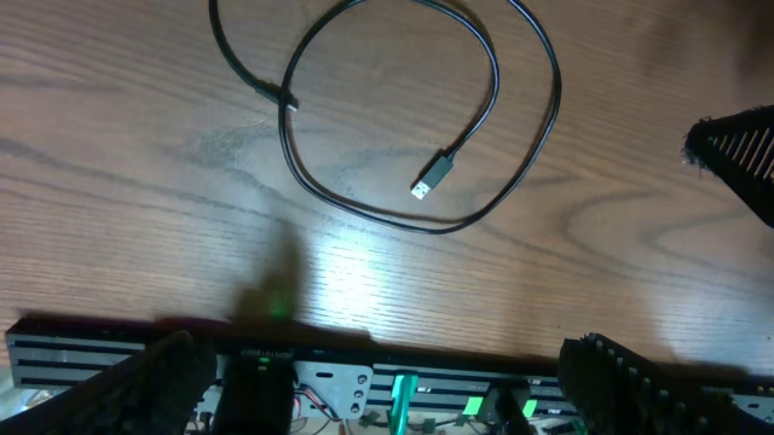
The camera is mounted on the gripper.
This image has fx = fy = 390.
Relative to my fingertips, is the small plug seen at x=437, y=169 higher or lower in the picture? higher
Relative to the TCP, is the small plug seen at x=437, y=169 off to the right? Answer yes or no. yes
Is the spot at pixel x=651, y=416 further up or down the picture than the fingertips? down
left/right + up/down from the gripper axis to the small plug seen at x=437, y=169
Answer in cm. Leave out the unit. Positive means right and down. 3.9, 3.2
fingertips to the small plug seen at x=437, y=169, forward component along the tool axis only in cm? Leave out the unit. 23.1
